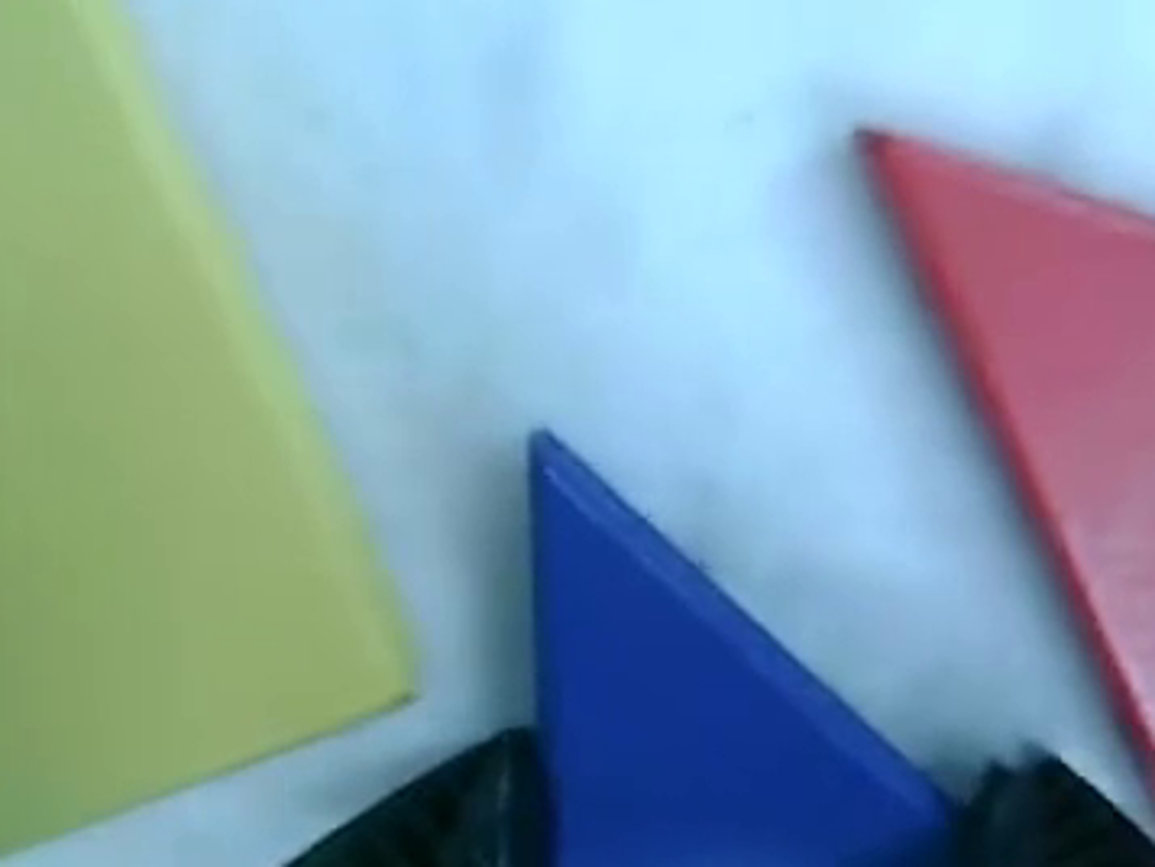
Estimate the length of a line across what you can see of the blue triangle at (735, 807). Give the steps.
Real size ~ 3.0 cm
Edges: (555, 813), (946, 800)
Size in pixels = sqrt((946 - 555)**2 + (813 - 800)**2) = 391 px
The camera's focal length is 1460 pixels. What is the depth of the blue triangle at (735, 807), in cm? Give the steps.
Depth = focal length * real size / size in pixels = 1460 * 3.0 / 391 = 11.2 cm
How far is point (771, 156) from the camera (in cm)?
10.2
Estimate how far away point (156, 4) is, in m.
0.099
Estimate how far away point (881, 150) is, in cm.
9.8
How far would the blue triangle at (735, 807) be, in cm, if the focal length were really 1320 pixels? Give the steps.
Depth = focal length * real size / size in pixels = 1320 * 3.0 / 391 = 10.1 cm
